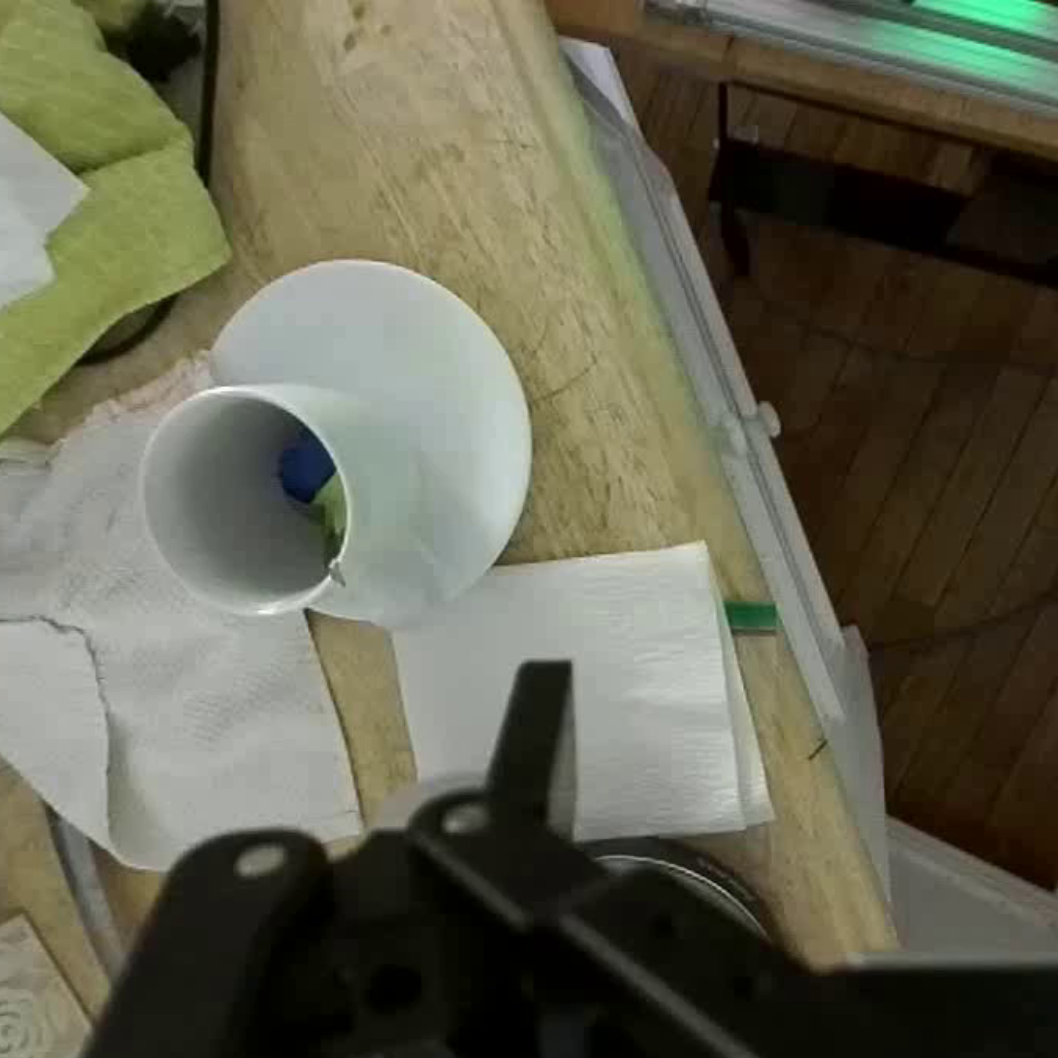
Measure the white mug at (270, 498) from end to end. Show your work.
Physical span ≈ 12.3 cm
Edges: (140, 487), (430, 513)
Span in pixels = √((430 - 140)² + (513 - 487)²) = 291 px
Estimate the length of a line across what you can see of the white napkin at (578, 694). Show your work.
Physical span ≈ 14.1 cm
Edges: (562, 563), (596, 838)
Span in pixels = √((596 - 562)² + (838 - 563)²) = 277 px
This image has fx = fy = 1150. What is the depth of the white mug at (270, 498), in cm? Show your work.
Depth = focal length · physical span / span in pixels = 1150 · 12.3 / 291 = 48.6 cm
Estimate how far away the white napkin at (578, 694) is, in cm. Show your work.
Depth = focal length · physical span / span in pixels = 1150 · 14.1 / 277 = 58.5 cm
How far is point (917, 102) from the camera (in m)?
0.571
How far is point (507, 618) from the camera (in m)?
0.566
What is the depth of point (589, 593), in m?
0.556
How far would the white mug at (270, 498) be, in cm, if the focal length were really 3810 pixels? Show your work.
Depth = focal length · physical span / span in pixels = 3810 · 12.3 / 291 = 161.0 cm
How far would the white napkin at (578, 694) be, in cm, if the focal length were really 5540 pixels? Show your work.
Depth = focal length · physical span / span in pixels = 5540 · 14.1 / 277 = 282.0 cm
